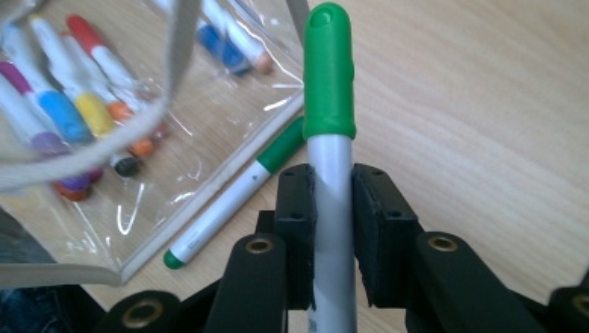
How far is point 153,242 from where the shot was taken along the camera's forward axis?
0.223 metres

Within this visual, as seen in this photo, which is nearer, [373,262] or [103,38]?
[373,262]

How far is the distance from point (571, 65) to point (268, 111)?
21.9 cm

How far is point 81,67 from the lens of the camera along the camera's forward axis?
0.255m

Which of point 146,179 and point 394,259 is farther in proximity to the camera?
point 146,179

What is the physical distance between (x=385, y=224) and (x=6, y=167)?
0.987 feet

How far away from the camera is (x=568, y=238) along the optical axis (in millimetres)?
199

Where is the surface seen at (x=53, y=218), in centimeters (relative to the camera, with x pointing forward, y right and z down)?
(24.1, -17.5, 3.8)

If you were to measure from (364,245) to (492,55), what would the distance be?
22.2cm

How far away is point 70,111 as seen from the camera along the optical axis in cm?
23.7

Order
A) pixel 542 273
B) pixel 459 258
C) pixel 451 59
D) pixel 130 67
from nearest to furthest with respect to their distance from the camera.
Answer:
pixel 459 258
pixel 542 273
pixel 451 59
pixel 130 67

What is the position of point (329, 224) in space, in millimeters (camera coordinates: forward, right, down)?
(97, 10, 17)

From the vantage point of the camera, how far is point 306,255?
0.076 meters

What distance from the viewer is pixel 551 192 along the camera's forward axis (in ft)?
0.680

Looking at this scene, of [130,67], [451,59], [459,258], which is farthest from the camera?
[130,67]

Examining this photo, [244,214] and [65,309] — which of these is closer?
[244,214]

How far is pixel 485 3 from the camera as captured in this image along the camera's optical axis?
0.249m

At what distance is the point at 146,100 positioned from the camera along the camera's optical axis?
25.4 centimetres

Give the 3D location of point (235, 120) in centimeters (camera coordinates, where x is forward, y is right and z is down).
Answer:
(24.6, -4.4, -3.4)

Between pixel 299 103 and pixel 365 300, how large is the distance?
140mm

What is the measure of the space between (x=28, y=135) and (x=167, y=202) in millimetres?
116

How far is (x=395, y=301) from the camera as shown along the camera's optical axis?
0.256 feet

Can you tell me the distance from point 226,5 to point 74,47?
12.4cm
